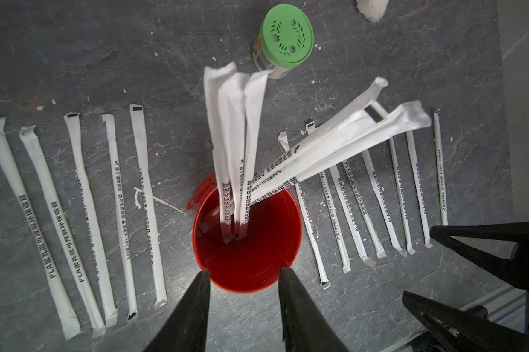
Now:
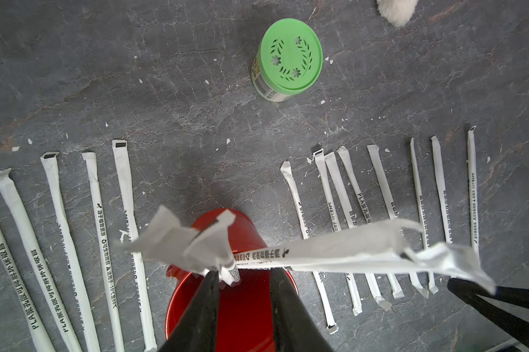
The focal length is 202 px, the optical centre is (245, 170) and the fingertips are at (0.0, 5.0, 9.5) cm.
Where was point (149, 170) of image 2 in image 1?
[162, 133]
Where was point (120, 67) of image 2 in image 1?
[137, 41]
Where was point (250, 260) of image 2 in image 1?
[265, 176]
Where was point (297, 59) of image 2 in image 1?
[293, 38]
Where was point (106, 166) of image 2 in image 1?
[123, 128]
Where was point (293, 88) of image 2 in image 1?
[290, 61]
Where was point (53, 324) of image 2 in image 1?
[69, 276]
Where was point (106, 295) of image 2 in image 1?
[120, 248]
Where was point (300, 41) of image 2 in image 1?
[295, 23]
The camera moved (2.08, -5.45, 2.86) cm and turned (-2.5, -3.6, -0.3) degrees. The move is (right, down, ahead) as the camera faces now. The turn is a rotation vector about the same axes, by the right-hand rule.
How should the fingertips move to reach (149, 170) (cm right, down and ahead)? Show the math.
In image 1: (162, 133)
Lens distortion: small, but non-square pixels can throw off triangulation
Estimated depth ≈ 22.8 cm
Right of the camera = (x - centre x) × depth / focal length = (149 - 245) × 22.8 / 202 = -10.8 cm
Down from the camera = (y - centre y) × depth / focal length = (170 - 170) × 22.8 / 202 = 0.0 cm
Offset = (right, down, depth) - fingertips = (-10.8, 0.0, 22.8) - (0.0, 5.0, 9.5) = (-10.8, -5.0, 13.3) cm
Would closing now pinch that exact spot? no
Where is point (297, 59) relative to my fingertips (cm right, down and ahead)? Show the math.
In image 1: (293, 38)
Lens distortion: small, but non-square pixels can throw off triangulation
Estimated depth ≈ 20.6 cm
Right of the camera ≈ 5.3 cm
Down from the camera ≈ -10.6 cm
Offset = (right, down, depth) - fingertips = (5.3, -10.6, 20.6) - (0.0, 5.0, 9.5) = (5.3, -15.6, 11.1) cm
Would closing now pinch that exact spot? no
